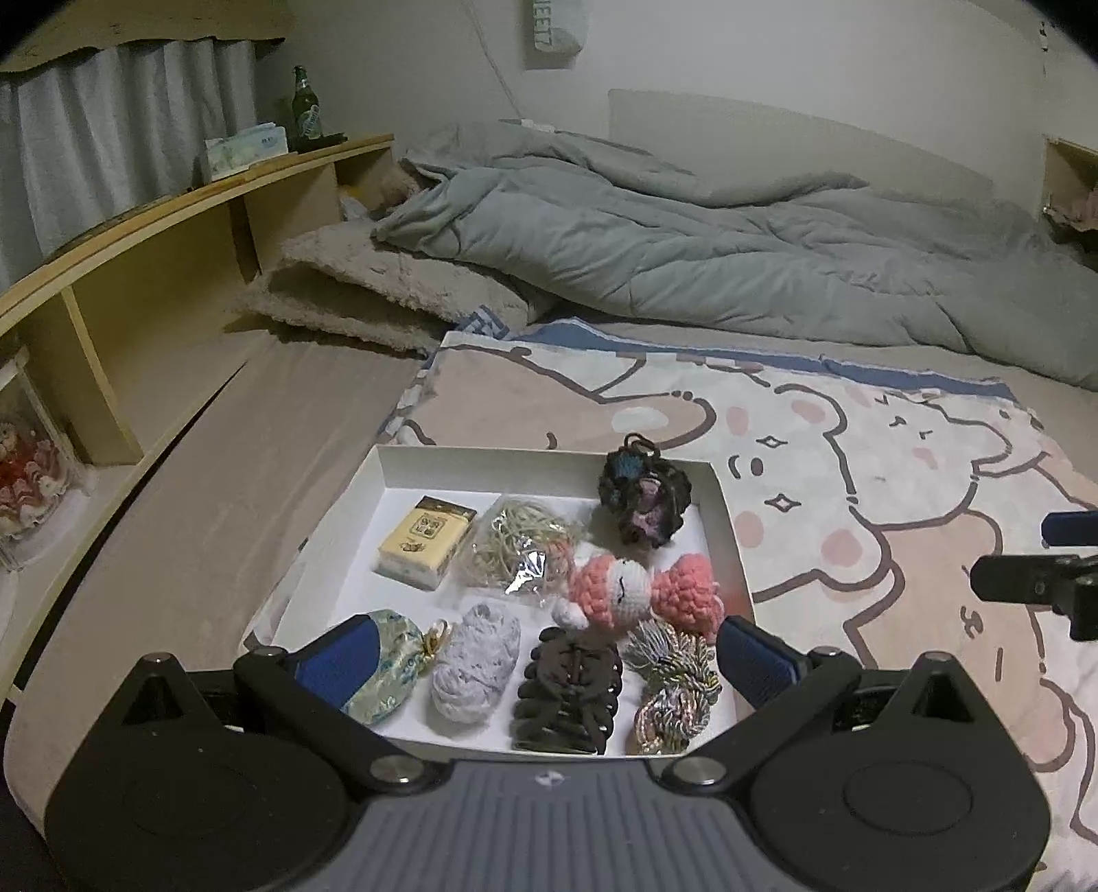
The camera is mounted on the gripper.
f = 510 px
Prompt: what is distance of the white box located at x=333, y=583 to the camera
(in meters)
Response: 0.382 meters

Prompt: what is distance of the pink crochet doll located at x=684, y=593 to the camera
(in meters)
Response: 0.328 meters

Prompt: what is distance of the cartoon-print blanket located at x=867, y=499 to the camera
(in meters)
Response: 0.462 meters

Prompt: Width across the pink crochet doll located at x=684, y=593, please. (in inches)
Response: 2.1 inches

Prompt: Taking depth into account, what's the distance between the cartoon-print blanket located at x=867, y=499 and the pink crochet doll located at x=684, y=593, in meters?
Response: 0.284 meters

